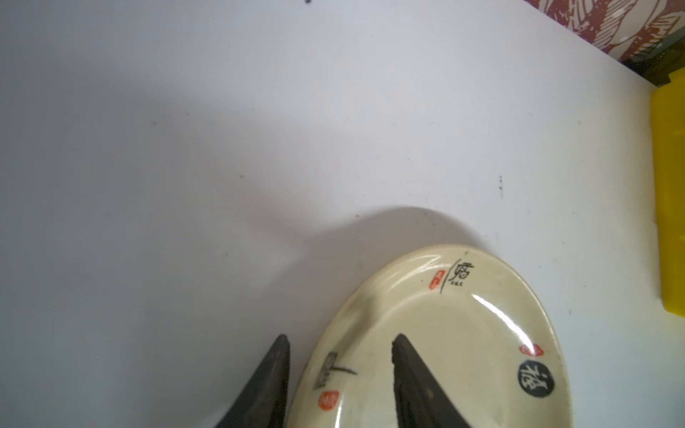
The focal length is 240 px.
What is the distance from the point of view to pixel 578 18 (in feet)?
0.73

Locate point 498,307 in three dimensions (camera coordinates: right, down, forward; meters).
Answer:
(0.084, 0.049, 0.127)

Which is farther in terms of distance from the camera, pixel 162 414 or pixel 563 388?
pixel 563 388

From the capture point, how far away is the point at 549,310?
15.6 cm

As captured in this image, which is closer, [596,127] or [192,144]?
[192,144]

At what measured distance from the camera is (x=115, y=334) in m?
0.08

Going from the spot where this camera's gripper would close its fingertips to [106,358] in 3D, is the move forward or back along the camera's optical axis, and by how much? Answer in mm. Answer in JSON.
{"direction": "back", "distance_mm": 19}

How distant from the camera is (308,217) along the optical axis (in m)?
0.10

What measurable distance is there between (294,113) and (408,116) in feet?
0.21

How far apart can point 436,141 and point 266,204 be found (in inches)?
3.92

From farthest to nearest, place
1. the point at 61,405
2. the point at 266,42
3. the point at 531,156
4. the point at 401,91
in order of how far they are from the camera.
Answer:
the point at 531,156
the point at 401,91
the point at 266,42
the point at 61,405

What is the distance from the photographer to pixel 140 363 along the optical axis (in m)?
0.08

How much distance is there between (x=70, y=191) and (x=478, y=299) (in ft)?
0.57

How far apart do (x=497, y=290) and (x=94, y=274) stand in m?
0.17

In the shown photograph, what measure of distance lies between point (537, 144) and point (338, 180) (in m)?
0.16

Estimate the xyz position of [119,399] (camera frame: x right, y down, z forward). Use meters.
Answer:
(-0.070, 0.057, 0.076)

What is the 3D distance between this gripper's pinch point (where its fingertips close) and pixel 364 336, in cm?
1.2

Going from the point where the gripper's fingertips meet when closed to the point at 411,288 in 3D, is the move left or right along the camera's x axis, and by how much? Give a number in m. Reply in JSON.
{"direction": "right", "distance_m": 0.033}

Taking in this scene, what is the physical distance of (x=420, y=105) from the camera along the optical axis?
0.449ft

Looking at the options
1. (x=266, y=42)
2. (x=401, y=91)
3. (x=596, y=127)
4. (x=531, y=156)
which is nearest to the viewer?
(x=266, y=42)

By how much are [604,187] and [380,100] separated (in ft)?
0.71

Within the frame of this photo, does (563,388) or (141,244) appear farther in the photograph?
(563,388)

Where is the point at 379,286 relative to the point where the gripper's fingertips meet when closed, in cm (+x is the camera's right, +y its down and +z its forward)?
(1.7, -1.9, 0.8)

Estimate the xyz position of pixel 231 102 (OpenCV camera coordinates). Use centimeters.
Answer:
(-4.6, -4.2, 10.0)

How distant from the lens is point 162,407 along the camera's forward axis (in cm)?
8.0

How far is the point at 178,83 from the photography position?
94 mm

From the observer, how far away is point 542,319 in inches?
4.99
